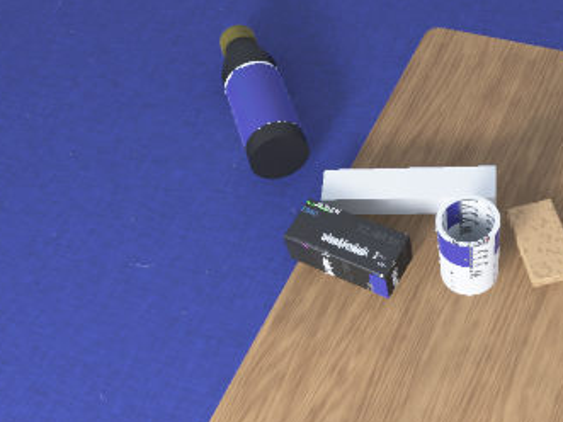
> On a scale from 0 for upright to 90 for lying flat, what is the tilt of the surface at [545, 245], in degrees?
90
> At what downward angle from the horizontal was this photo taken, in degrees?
52
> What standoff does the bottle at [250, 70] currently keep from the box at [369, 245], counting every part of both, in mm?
50
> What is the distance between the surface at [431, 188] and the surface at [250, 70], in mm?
172
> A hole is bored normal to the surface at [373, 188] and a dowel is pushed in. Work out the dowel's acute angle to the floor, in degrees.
90
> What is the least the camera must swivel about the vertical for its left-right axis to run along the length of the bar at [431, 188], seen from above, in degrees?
7
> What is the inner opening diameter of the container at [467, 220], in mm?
32
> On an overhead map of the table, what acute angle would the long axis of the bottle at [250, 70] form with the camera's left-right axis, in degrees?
75
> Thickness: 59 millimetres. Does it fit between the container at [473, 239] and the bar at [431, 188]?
No
